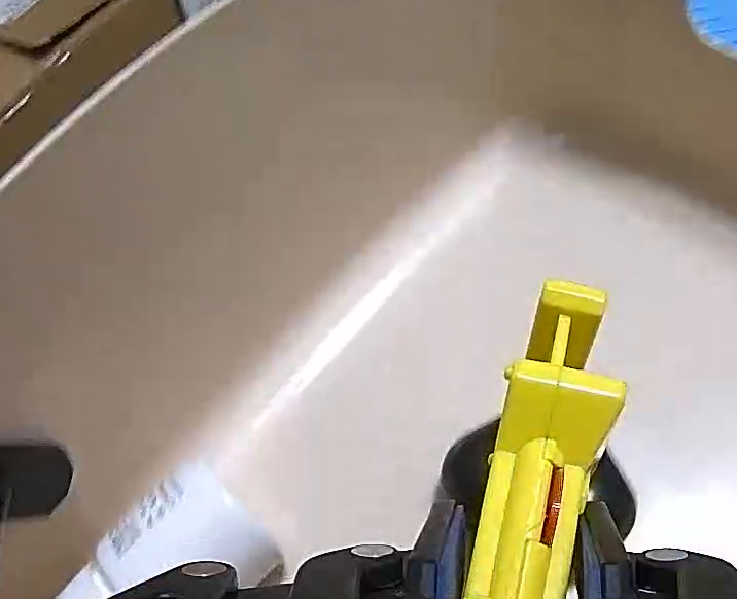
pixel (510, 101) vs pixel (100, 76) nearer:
Pixel (510, 101).
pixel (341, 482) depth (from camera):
0.224 meters.
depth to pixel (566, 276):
0.253 meters.
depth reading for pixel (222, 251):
0.205 meters.
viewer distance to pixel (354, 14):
0.198 meters.
